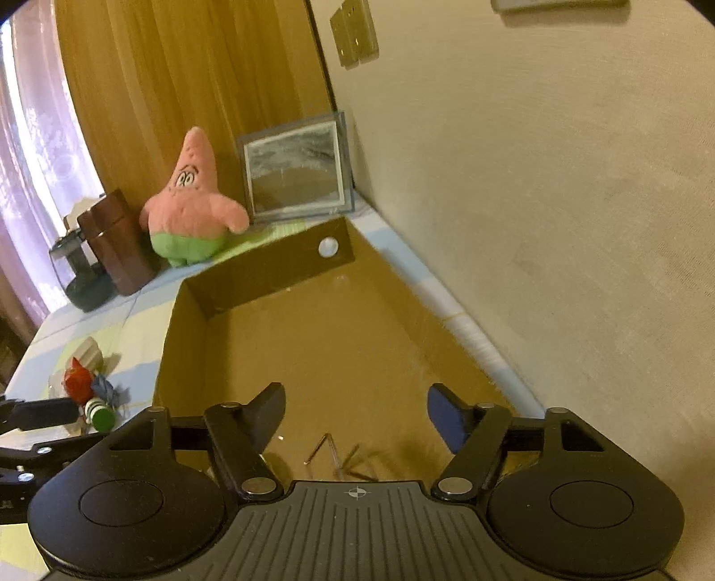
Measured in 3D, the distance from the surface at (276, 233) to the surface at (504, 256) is 42.6 centimetres.
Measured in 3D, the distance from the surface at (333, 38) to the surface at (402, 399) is 52.3 centimetres.
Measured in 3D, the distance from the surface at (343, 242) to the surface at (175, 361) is 23.9 centimetres.
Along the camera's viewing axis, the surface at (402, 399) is 25.2 centimetres out.
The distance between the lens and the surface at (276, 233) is 55.9 centimetres.
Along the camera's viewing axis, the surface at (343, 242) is 40.6 centimetres out.
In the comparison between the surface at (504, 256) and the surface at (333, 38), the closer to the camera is the surface at (504, 256).
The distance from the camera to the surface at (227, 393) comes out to 29.5 centimetres.
